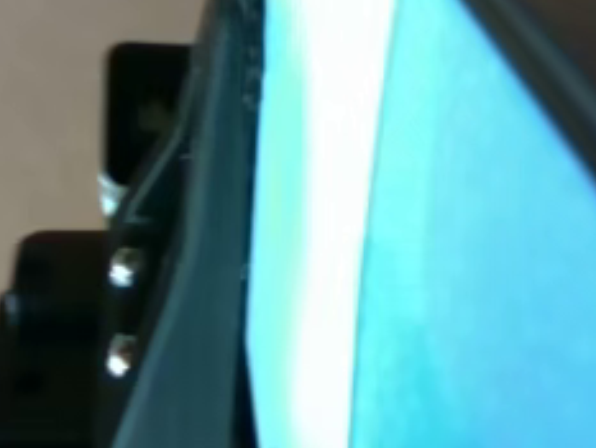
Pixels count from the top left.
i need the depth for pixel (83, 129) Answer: About 0.54 m.
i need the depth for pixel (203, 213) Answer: About 0.11 m.
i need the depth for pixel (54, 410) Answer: About 0.16 m.
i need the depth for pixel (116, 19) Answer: About 0.48 m.
